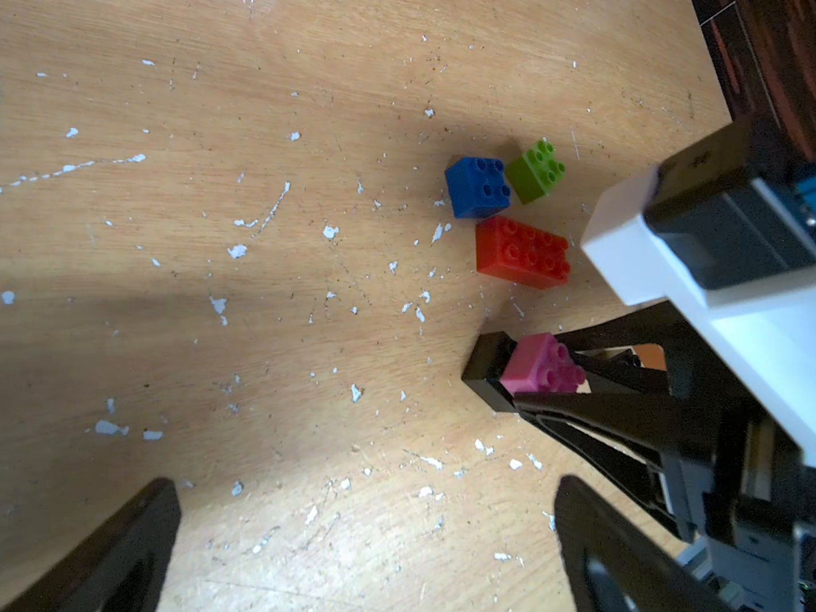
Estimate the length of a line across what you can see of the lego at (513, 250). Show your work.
Physical span ~ 6.8 cm
Opposite edges: (476, 240), (569, 267)
Apparent span = sqrt((569 - 476)**2 + (267 - 240)**2) = 97 px
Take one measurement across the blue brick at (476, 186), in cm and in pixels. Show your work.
Physical span ~ 3.7 cm
Opposite edges: (448, 194), (504, 180)
Apparent span = sqrt((504 - 448)**2 + (194 - 180)**2) = 58 px
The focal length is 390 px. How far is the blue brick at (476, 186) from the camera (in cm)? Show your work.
Depth = focal length * physical span / apparent span = 390 * 3.7 / 58 = 24.9 cm
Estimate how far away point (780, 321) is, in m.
0.099
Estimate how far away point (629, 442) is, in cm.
14.8
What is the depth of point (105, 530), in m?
0.074
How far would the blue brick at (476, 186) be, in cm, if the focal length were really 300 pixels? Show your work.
Depth = focal length * physical span / apparent span = 300 * 3.7 / 58 = 19.1 cm
